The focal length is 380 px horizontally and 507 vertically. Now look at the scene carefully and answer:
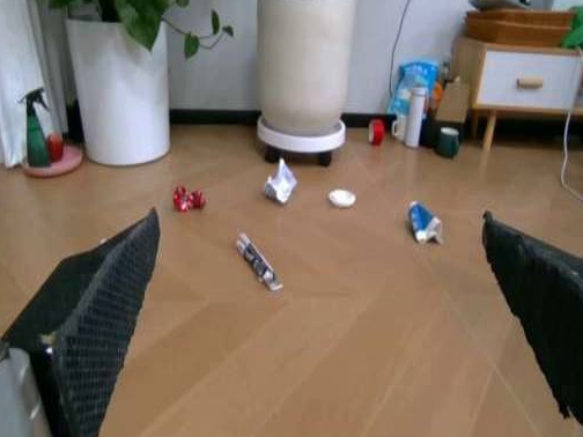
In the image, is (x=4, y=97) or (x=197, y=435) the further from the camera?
(x=4, y=97)

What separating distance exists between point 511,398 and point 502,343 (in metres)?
0.132

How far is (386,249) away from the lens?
1.129 meters

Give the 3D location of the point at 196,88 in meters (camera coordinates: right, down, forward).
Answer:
(-0.505, -0.514, 1.933)

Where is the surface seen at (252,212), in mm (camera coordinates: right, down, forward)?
(-133, -16, 1248)

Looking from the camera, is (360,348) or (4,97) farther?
(4,97)

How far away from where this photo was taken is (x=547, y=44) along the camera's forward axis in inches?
69.78

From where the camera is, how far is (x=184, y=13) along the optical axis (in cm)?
181.6

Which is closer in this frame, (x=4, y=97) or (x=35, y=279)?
(x=35, y=279)

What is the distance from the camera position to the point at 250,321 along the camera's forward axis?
0.847 m

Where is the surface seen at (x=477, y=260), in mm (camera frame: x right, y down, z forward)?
(547, 93, 1108)

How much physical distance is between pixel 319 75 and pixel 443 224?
2.031 ft

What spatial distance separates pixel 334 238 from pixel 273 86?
1.967 ft

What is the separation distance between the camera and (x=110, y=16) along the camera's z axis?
4.556 ft

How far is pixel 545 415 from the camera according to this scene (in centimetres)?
71.0

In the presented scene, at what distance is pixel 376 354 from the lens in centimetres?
80.0

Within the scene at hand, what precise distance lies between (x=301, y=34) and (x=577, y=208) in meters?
1.157

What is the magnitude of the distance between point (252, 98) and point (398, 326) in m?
1.366

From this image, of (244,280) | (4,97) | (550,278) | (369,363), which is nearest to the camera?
(550,278)

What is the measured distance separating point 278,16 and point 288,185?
0.491 metres

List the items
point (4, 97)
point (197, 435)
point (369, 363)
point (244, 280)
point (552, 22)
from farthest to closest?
point (552, 22) > point (4, 97) > point (244, 280) > point (369, 363) > point (197, 435)

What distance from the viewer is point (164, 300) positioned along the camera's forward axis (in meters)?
0.886

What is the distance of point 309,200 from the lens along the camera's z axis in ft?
4.409
